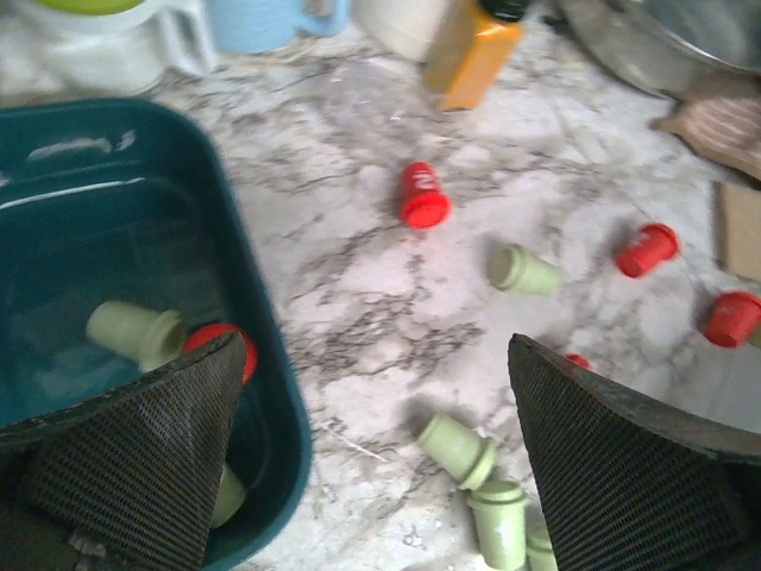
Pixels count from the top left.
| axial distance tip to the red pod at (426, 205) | 16.8 centimeters |
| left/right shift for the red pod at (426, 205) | 3.8 centimeters to the right |
